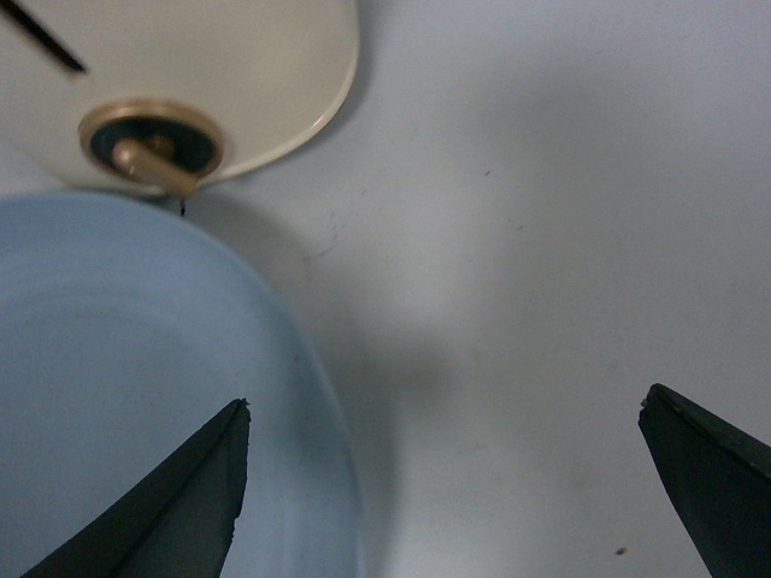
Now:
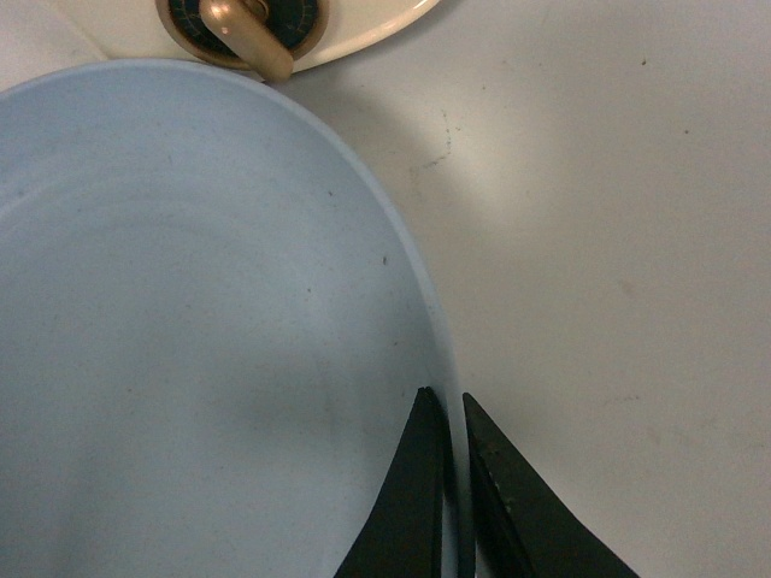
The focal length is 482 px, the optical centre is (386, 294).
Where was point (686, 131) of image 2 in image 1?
[518, 226]
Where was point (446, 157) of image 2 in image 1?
[333, 248]
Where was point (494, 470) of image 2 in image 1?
on the gripper
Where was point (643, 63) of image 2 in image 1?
[487, 173]
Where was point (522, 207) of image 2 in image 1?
[392, 288]
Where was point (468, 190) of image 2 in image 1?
[350, 275]
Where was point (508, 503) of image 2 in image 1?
on the gripper
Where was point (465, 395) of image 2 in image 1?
on the gripper
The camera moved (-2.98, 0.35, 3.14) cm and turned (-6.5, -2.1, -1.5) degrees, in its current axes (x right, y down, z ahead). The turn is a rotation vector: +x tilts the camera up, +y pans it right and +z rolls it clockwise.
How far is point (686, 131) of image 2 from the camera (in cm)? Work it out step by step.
Match in image 1: (518, 226)
Lens distortion: small
Without the rotation = (518, 226) rotated by (6.5, 2.1, 1.5) degrees = (543, 172)
Parallax in x = 543 - 686 = -143 px
Pixels from centre = 543 - 386 = 157 px
Depth = (focal length * move right - pixels from centre * move ahead) / parallax = (482 * (-2.98) - 157 * 3.14) / (-143) = (-1436.36 - 492.98) / (-143) = -1929.34 / (-143) = 13.5 cm
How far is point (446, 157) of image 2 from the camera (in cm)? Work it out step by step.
Match in image 1: (333, 248)
Lens distortion: small
Without the rotation = (333, 248) rotated by (6.5, 2.1, 1.5) degrees = (352, 191)
Parallax in x = 352 - 446 = -94 px
Pixels from centre = 352 - 386 = -34 px
Depth = (focal length * move right - pixels from centre * move ahead) / parallax = (482 * (-2.98) - (-34) * 3.14) / (-94) = (-1436.36 - (-106.76)) / (-94) = -1329.6 / (-94) = 14.1 cm
